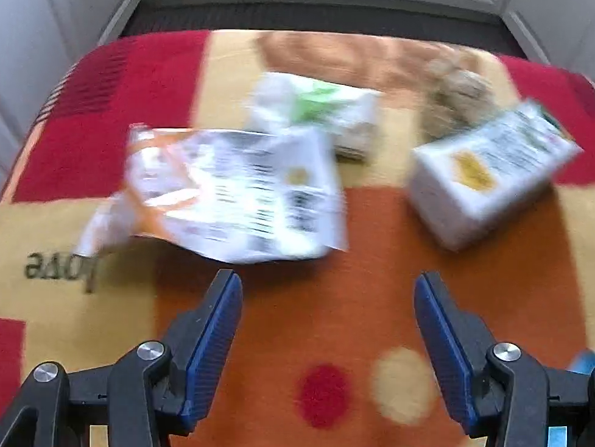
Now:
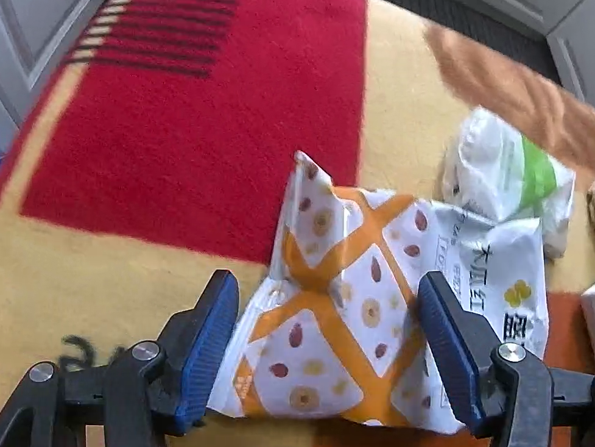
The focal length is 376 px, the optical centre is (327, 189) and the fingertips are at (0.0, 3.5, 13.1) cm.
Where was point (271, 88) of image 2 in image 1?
[142, 104]
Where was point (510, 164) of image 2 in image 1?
[291, 98]
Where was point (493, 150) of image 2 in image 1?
[278, 95]
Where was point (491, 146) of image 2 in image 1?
[276, 93]
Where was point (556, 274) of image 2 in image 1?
[371, 171]
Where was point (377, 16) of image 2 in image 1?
[218, 41]
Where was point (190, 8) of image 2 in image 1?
[100, 75]
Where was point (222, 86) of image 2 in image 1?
[115, 112]
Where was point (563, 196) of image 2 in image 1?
[353, 107]
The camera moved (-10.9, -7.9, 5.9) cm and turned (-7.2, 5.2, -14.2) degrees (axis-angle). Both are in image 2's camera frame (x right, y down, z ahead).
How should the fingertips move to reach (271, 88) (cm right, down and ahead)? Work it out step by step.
Same point in image 1: (142, 104)
Lens distortion: too large to triangulate
Depth by eye ≈ 16.3 cm
Right of the camera = (x - centre x) × depth / focal length = (271 - 327) × 16.3 / 376 = -2.4 cm
Down from the camera = (y - centre y) × depth / focal length = (88 - 189) × 16.3 / 376 = -4.4 cm
From the fingertips = (right, down, depth) - fingertips = (-2.4, -4.4, 16.3) - (0.0, 3.5, 13.1) = (-2.4, -7.9, 3.2) cm
Is that point where the fingertips would close? no
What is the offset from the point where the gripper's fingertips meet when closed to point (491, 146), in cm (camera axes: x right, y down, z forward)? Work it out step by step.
Same point in image 1: (276, 93)
Lens distortion: large, but it mostly cancels out here
With the camera's turn undone = (276, 93) rotated by (7.2, -5.2, 14.2) degrees = (271, 25)
Disparity in x = 271 - 491 = -220 px
Pixels from centre = 271 - 327 = -56 px
Depth = (focal length × move right - pixels from centre × move ahead) / disparity = (376 × (-10.9) - (-56) × 5.9) / (-220) = (-4098.4 - (-330.4)) / (-220) = -3768 / (-220) = 17.1 cm
Right of the camera ≈ 8.0 cm
Down from the camera ≈ -2.1 cm
From the fingertips = (right, down, depth) - fingertips = (8.0, -2.1, 17.1) - (0.0, 3.5, 13.1) = (8.0, -5.6, 4.0) cm
Is that point where the fingertips would close? no
